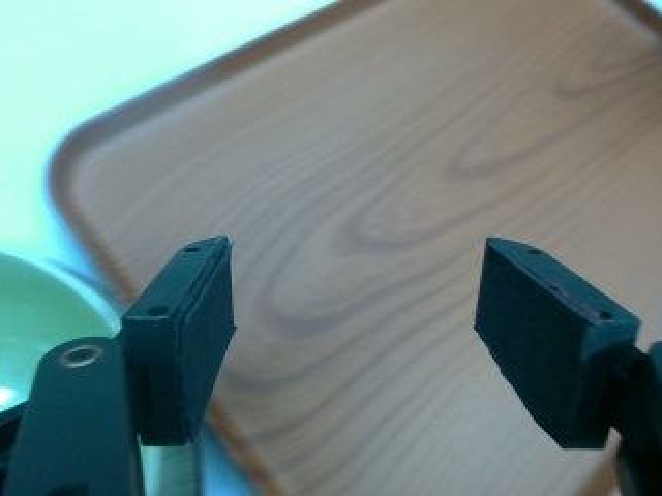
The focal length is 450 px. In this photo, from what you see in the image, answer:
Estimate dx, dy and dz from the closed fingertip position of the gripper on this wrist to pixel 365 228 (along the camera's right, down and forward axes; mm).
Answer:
(11, -17, 104)

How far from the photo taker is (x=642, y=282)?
23.5 cm

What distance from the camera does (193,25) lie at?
0.820 feet

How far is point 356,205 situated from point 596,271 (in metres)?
0.127

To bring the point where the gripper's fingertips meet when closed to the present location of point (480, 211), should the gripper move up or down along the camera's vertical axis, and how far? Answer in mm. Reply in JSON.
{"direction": "up", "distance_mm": 26}

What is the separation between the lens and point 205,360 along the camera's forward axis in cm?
8.2

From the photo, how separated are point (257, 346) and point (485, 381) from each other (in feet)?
0.329

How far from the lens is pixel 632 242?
9.58 inches

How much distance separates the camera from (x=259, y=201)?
8.38 inches

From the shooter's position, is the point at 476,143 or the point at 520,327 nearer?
the point at 520,327

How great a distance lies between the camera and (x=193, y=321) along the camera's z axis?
0.246 feet

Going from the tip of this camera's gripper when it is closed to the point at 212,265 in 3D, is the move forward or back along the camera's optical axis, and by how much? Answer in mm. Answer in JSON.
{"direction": "back", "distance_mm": 25}

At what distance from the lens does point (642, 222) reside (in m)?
0.250

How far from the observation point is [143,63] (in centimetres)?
23.4

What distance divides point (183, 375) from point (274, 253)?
0.135 meters

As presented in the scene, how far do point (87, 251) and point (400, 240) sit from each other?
0.138 m

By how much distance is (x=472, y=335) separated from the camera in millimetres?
206

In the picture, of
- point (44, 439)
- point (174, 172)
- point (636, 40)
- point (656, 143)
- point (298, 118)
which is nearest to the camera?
point (44, 439)

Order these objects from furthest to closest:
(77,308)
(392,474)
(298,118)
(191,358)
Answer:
(298,118)
(392,474)
(77,308)
(191,358)

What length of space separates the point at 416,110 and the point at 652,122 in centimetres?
15.3

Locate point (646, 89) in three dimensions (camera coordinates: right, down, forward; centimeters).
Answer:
(20.2, -10.1, 29.4)

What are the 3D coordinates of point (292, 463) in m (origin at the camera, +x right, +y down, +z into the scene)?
(-0.015, 0.083, 0.171)

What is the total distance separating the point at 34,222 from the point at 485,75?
0.255m

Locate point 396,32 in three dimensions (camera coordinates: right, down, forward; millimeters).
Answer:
(39, -132, 275)

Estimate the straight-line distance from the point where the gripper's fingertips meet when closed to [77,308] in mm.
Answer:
79

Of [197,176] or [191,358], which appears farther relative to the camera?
[197,176]

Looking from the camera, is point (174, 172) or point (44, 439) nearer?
point (44, 439)
